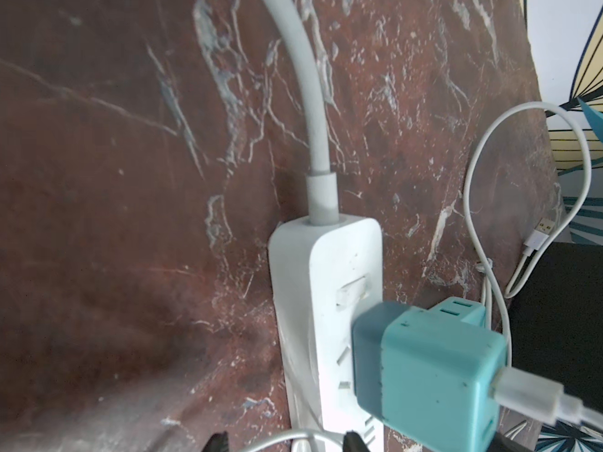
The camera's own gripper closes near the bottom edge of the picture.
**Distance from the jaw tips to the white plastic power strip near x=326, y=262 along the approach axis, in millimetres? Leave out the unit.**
35

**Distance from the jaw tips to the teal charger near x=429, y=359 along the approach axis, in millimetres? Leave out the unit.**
14

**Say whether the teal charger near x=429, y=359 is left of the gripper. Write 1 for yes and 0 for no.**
0

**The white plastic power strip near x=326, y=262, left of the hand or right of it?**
right

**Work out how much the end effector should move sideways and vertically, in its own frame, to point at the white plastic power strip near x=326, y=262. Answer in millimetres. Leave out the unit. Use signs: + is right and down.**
15, -42

